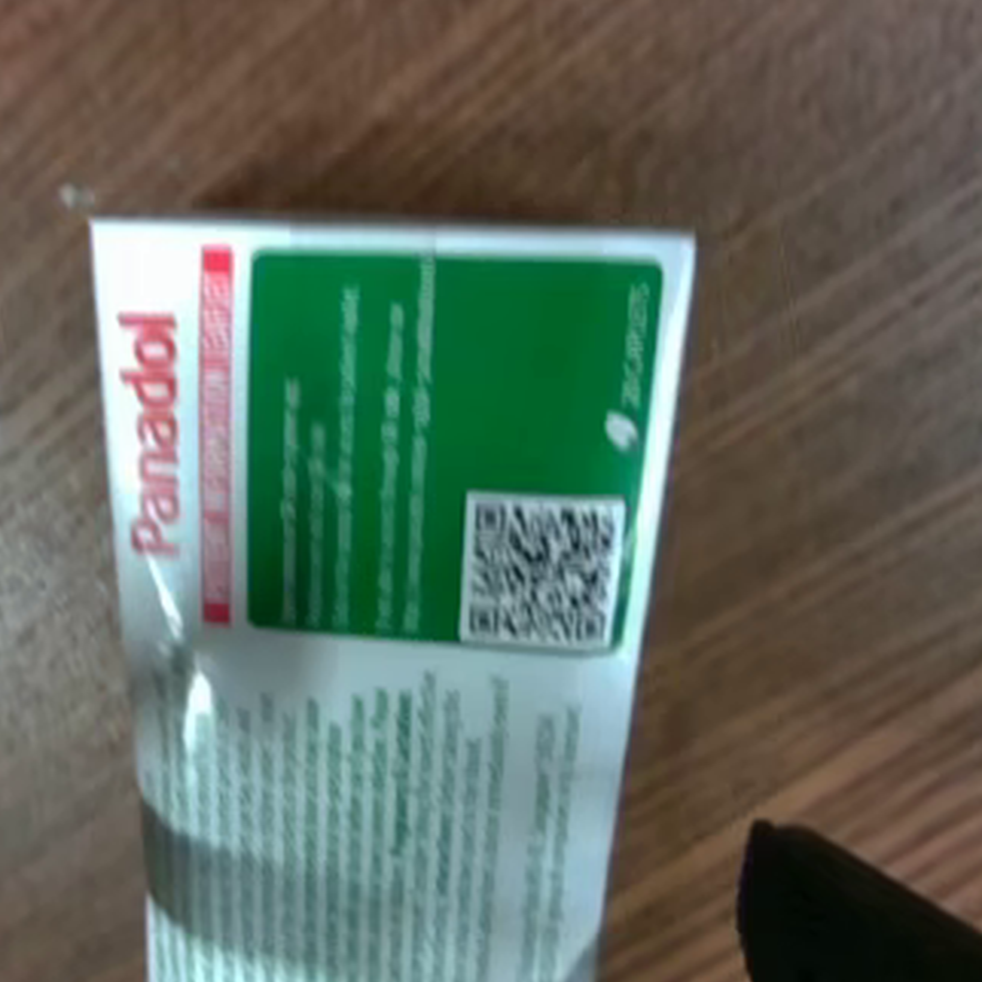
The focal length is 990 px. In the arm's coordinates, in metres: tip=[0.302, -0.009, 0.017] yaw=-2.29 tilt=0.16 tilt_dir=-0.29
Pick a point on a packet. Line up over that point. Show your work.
Packet: pixel (391, 388)
Spot straight below the gripper: (378, 848)
Offset right in the picture ≈ 0.002 m
Offset up in the picture ≈ 0.045 m
Picture right, in the arm's axes = (cos(yaw), sin(yaw)) = (cos(-2.29), sin(-2.29)) = (-0.659, -0.752)
Picture up, in the arm's axes = (-sin(yaw), cos(yaw)) = (0.752, -0.659)
Move = offset right × picture right + offset up × picture up = 0.002 × (-0.659, -0.752) + 0.045 × (0.752, -0.659) = (0.033, -0.031) m
Target = tip + move = (0.302, -0.009) + (0.033, -0.031) = (0.335, -0.040) m
Length of the move = √(0.033² + (-0.031)²) = 0.045 m
Lined up before moving (within 0.02 m)? 0.045 ≥ 0.02, so no
